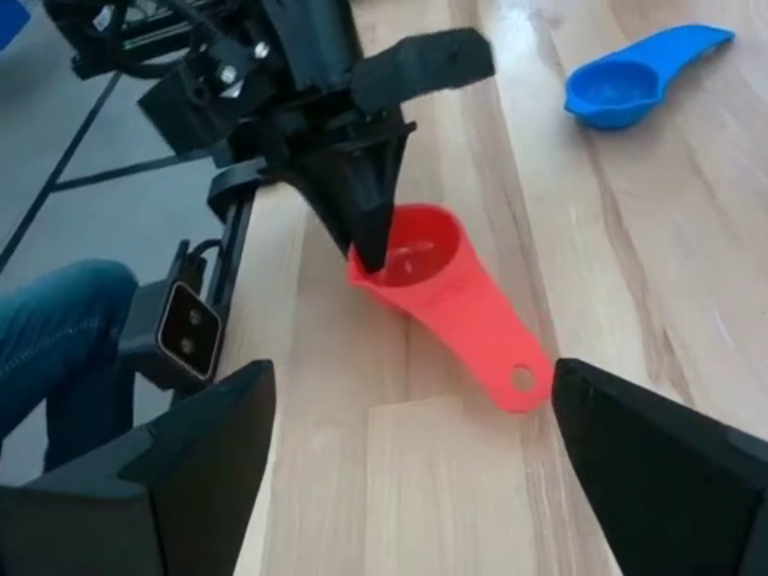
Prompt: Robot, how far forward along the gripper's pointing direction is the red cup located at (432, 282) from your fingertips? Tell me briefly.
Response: Something like 131 mm.

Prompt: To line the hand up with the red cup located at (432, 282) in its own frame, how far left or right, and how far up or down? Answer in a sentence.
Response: It's 22 mm right and 24 mm down in the gripper's frame.

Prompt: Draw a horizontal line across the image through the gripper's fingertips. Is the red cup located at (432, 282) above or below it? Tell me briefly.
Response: The red cup located at (432, 282) appears above the gripper's fingertips in the image.

